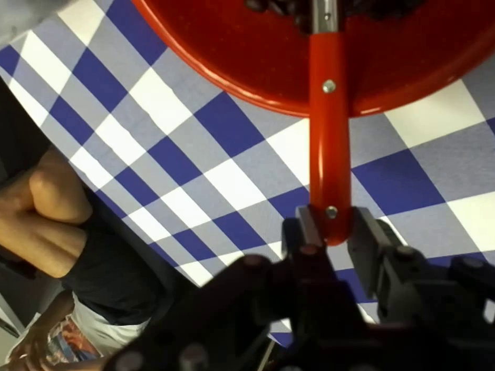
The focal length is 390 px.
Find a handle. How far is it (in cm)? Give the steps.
Pixel: (329, 104)
Opposite edges: (310, 139), (348, 138)
Apparent size = √((348 - 310)² + (139 - 138)²) = 38 px
Physical size ≈ 1.5 cm
Depth = focal length · physical size / apparent size = 390 · 1.5 / 38 = 15.4 cm
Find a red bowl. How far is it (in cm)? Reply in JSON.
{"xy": [411, 53], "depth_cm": 15.4}
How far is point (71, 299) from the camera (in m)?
1.248
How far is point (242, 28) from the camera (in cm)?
18.4
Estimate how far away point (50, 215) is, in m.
1.056
